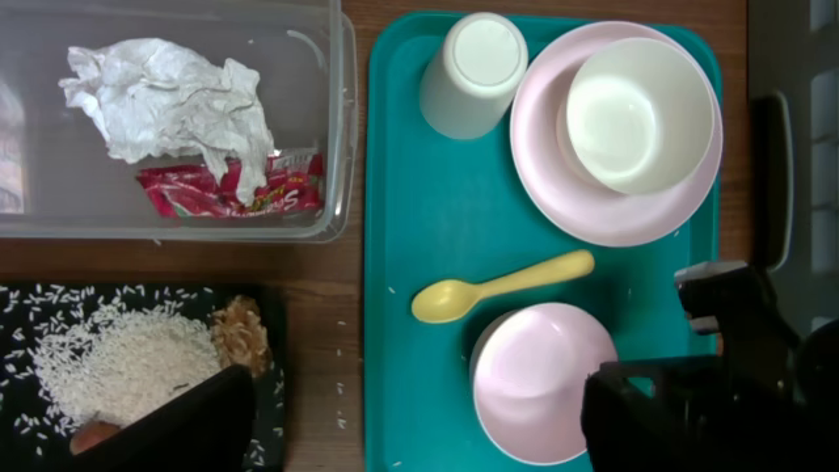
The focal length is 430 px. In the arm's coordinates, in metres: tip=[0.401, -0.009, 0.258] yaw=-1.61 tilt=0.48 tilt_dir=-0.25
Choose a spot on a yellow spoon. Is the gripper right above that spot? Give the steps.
Yellow spoon: at (443, 302)
Going straight down, the gripper lands at: (386, 280)
Error right in the picture: about 0.047 m
Error up in the picture: about -0.017 m
Picture right, in the arm's axes = (cos(yaw), sin(yaw)) = (cos(-1.61), sin(-1.61)) = (-0.039, -0.999)
Picture up, in the arm's axes = (-sin(yaw), cos(yaw)) = (0.999, -0.039)
Move = error right * picture right + error up * picture up = 0.047 * (-0.039, -0.999) + (-0.017) * (0.999, -0.039) = (-0.019, -0.046) m
Goal = tip + move = (0.401, -0.009) + (-0.019, -0.046) = (0.382, -0.055) m
Distance to move = sqrt((-0.019)^2 + (-0.046)^2) = 0.050 m
Lined up (within 0.02 m)? 0.050 >= 0.02, so no
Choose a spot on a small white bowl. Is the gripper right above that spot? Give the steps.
Small white bowl: at (639, 112)
Going straight down, the gripper lands at: (386, 280)
Error right in the picture: about 0.219 m
Error up in the picture: about 0.148 m
Picture right, in the arm's axes = (cos(yaw), sin(yaw)) = (cos(-1.61), sin(-1.61)) = (-0.039, -0.999)
Picture up, in the arm's axes = (-sin(yaw), cos(yaw)) = (0.999, -0.039)
Move = error right * picture right + error up * picture up = 0.219 * (-0.039, -0.999) + 0.148 * (0.999, -0.039) = (0.139, -0.225) m
Goal = tip + move = (0.401, -0.009) + (0.139, -0.225) = (0.540, -0.234) m
Distance to move = sqrt(0.139^2 + (-0.225)^2) = 0.264 m
Lined up (within 0.02 m)? 0.264 >= 0.02, so no
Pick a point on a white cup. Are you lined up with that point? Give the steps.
White cup: at (476, 70)
Going straight down, the gripper lands at: (386, 280)
Error right in the picture: about 0.054 m
Error up in the picture: about 0.143 m
Picture right, in the arm's axes = (cos(yaw), sin(yaw)) = (cos(-1.61), sin(-1.61)) = (-0.039, -0.999)
Picture up, in the arm's axes = (-sin(yaw), cos(yaw)) = (0.999, -0.039)
Move = error right * picture right + error up * picture up = 0.054 * (-0.039, -0.999) + 0.143 * (0.999, -0.039) = (0.141, -0.060) m
Goal = tip + move = (0.401, -0.009) + (0.141, -0.060) = (0.542, -0.069) m
Distance to move = sqrt(0.141^2 + (-0.060)^2) = 0.153 m
Lined up (within 0.02 m)? 0.153 >= 0.02, so no
